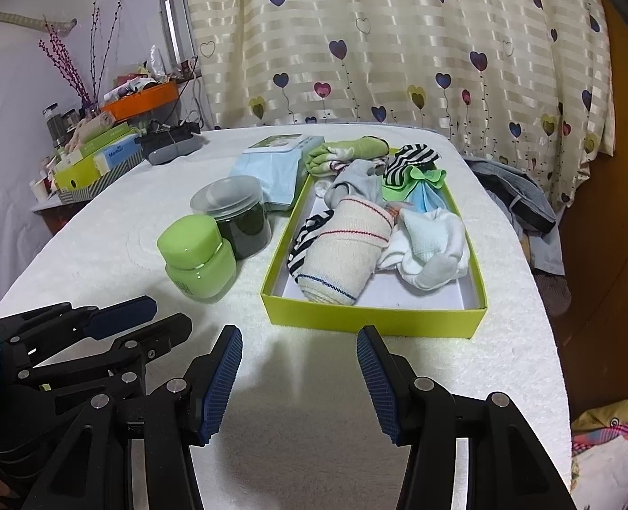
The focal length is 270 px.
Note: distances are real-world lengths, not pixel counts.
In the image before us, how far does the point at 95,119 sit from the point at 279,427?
0.959 meters

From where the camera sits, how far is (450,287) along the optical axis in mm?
201

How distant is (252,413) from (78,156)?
0.770 metres

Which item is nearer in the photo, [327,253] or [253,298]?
[327,253]

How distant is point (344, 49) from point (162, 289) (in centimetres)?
76.4

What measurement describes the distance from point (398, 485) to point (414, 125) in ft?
2.776

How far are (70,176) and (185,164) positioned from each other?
0.392m

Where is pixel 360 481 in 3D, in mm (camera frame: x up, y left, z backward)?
(-121, -28, -107)

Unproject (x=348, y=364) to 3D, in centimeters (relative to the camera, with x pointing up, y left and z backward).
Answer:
(-7.1, -2.3, -16.6)

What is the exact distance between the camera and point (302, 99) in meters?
0.708

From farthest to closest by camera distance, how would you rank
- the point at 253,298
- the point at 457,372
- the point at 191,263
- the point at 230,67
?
the point at 230,67 > the point at 253,298 > the point at 191,263 > the point at 457,372

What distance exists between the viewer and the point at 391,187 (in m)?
0.306

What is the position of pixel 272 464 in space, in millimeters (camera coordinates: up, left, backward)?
(-117, 21, -118)

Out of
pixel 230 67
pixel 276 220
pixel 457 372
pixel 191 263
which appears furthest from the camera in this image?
pixel 230 67

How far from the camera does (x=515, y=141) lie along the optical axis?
62.4 centimetres

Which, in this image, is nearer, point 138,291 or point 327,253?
point 327,253

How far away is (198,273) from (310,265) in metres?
0.087

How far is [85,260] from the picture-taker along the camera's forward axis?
0.943ft

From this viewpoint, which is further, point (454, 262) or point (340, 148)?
point (340, 148)

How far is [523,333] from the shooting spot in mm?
160

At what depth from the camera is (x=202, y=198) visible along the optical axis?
0.240 m

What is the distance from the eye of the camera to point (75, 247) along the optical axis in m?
0.318

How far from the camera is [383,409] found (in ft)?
0.253
